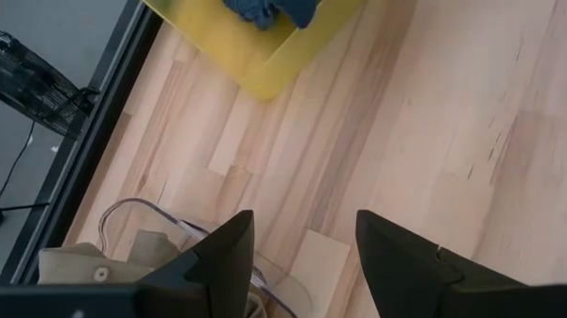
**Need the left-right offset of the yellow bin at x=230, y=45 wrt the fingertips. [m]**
0.066 m left

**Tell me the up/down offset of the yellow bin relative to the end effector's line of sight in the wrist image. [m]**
0.073 m up

